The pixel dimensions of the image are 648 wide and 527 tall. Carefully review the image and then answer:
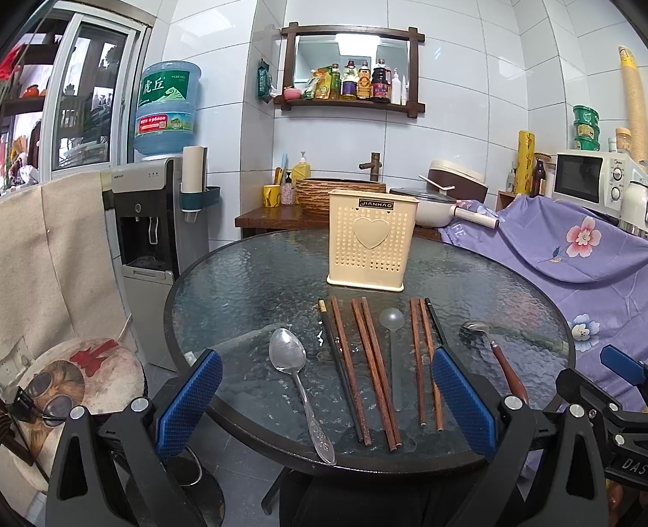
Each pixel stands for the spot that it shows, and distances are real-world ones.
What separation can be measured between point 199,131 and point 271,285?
90.8 cm

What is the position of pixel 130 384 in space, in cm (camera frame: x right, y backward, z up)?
(-32.0, -30.7, -19.4)

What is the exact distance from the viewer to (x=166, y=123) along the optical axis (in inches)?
28.76

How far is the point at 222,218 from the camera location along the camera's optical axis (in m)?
1.06

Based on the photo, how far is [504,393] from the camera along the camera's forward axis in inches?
8.09

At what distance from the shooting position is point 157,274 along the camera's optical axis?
85.7 centimetres

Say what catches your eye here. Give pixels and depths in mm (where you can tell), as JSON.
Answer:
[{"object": "black chopstick", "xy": [339, 367], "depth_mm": 255}, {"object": "purple flowered cloth", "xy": [584, 252]}, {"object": "microwave", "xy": [584, 181]}, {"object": "wooden-handled spoon", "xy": [501, 360], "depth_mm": 237}, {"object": "clear plastic spoon", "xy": [394, 350]}, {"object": "water dispenser", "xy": [151, 226]}]

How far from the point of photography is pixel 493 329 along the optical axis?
0.33 metres

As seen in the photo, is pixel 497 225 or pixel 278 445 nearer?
pixel 278 445

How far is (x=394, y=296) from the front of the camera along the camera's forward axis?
1.372ft

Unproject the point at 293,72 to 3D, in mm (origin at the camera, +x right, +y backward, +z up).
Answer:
(-169, -1139, 1039)

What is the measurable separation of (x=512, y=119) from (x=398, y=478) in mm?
1715

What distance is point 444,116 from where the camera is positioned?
1139mm

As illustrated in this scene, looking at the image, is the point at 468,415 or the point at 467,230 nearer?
the point at 468,415

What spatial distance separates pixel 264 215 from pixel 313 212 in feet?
0.67

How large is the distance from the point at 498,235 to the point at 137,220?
4.506 feet

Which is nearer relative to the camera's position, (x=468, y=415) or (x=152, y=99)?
(x=468, y=415)

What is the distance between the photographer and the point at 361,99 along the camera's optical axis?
3.637ft
